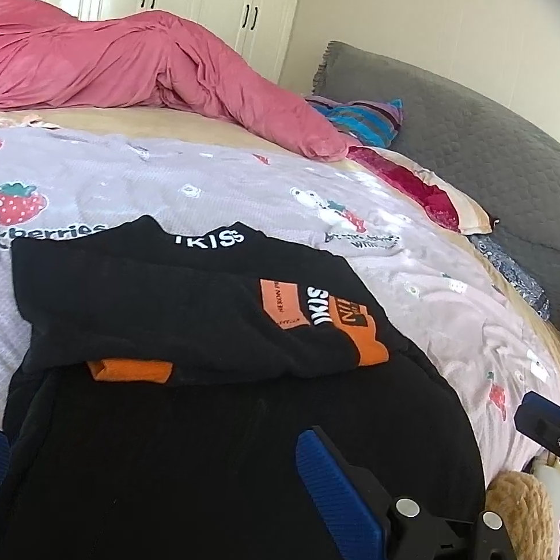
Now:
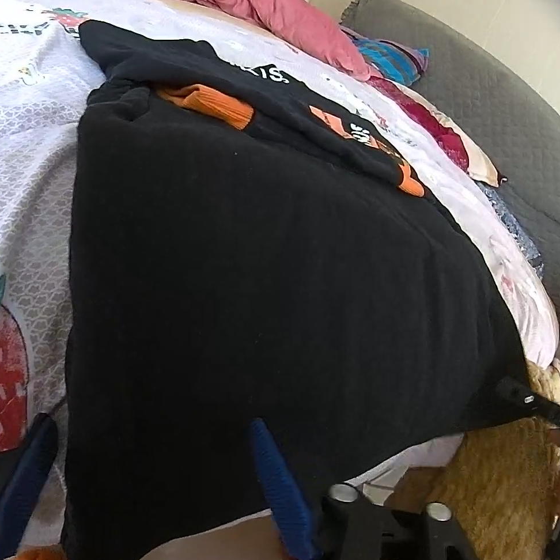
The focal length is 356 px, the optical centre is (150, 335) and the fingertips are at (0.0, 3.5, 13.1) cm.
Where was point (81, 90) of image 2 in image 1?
[5, 370]
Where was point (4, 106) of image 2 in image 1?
out of view
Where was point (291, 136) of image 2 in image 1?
[218, 378]
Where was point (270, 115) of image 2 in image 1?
[190, 366]
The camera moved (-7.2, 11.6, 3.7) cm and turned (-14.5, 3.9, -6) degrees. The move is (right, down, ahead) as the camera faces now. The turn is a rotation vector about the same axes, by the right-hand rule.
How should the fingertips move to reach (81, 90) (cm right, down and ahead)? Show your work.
Same point in image 1: (5, 370)
Lens distortion: too large to triangulate
Depth ≈ 19.0 cm
Right of the camera ≈ -4.5 cm
Down from the camera ≈ -16.0 cm
From the fingertips = (right, down, depth) - fingertips = (-4.5, -16.0, 19.0) - (0.0, 3.5, 13.1) = (-4.5, -19.5, 5.9) cm
Between the fingers? no
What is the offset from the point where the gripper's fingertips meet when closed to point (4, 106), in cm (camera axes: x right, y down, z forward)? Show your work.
Same point in image 1: out of view, so can't triangulate
Depth ≈ 14.1 cm
Right of the camera ≈ -7.3 cm
Down from the camera ≈ -11.5 cm
From the fingertips = (right, down, depth) - fingertips = (-7.3, -11.5, 14.1) - (0.0, 3.5, 13.1) = (-7.3, -15.0, 1.0) cm
Between the fingers? no
